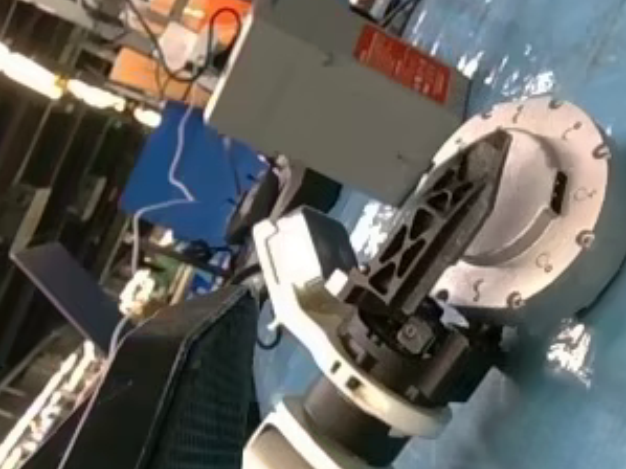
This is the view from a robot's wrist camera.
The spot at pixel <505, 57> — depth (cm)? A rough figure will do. 54 centimetres.
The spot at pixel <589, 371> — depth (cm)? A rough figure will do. 28 centimetres.
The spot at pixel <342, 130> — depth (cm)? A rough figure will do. 62 centimetres.
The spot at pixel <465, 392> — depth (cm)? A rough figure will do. 33 centimetres.
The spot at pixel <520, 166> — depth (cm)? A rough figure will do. 32 centimetres.
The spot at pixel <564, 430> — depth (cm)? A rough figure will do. 28 centimetres.
